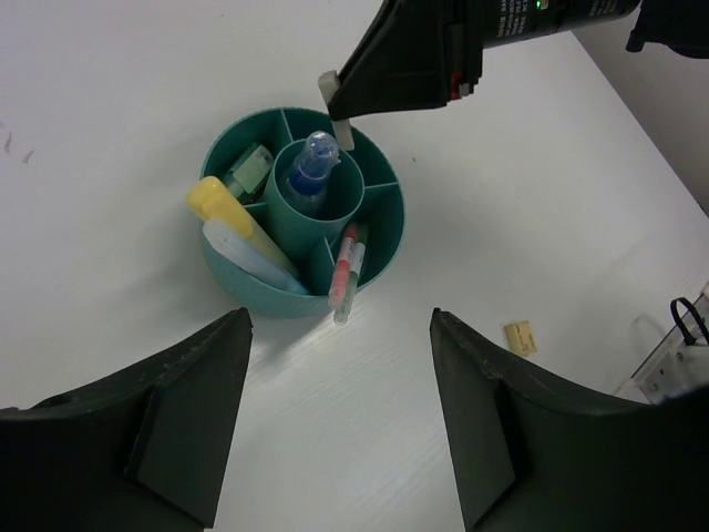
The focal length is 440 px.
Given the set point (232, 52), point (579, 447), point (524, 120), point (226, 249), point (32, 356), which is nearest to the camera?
point (579, 447)

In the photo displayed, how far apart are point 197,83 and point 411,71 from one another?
234mm

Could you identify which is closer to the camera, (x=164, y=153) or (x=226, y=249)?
(x=226, y=249)

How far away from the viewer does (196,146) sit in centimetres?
39.0

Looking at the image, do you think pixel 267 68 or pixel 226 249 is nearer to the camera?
pixel 226 249

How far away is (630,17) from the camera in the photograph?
2.178 ft

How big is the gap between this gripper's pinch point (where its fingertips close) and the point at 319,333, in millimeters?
228

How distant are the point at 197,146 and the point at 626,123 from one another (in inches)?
24.01

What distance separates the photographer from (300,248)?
313 mm

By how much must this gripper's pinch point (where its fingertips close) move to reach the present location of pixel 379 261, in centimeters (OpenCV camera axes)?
(2.2, -2.3, 18.0)

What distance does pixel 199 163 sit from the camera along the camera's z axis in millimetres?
386

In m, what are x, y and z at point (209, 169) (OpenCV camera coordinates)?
(-0.103, -0.067, 0.299)

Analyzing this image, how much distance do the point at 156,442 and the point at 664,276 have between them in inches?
25.35

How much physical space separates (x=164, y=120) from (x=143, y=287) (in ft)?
0.513

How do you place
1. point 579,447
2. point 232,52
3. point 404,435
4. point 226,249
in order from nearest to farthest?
point 579,447
point 226,249
point 404,435
point 232,52

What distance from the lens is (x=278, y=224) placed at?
29.4cm

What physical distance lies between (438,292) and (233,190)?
21.9 cm

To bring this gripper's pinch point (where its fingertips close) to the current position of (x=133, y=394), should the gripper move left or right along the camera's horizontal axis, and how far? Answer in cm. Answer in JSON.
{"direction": "left", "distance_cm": 3.4}

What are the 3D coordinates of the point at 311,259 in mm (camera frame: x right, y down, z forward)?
(-35, -5, 323)

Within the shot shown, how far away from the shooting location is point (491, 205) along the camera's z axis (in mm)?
491

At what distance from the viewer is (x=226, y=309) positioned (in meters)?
0.352

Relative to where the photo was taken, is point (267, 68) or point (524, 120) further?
point (524, 120)

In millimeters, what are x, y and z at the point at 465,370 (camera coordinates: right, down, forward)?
(26, 25, 104)

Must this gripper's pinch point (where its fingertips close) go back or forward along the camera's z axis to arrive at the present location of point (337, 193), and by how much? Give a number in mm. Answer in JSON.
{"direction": "forward", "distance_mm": 161}

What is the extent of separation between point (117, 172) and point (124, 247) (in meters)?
0.068

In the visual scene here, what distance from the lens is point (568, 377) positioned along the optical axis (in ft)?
1.474

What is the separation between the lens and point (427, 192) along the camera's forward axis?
0.464 meters
